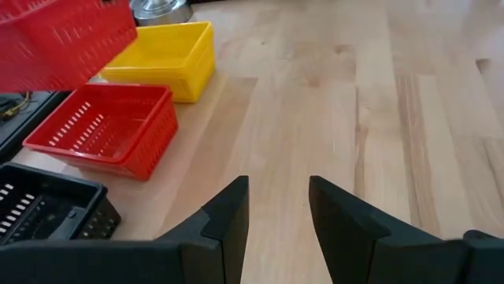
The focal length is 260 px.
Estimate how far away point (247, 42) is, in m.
0.452
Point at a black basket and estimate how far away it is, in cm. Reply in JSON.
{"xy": [57, 207], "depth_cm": 29.6}
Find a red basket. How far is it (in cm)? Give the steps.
Position in the image: (107, 131)
Edges: (53, 112), (172, 137)
Size in pixels = sqrt((172 - 53)^2 + (137 - 112)^2) = 122 px
True size: about 15.4 cm
Depth = focal length * true size / size in pixels = 260 * 15.4 / 122 = 32.8 cm
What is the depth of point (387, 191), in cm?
23.8
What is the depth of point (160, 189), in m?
0.291
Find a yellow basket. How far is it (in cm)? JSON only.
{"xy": [168, 58], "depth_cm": 43.4}
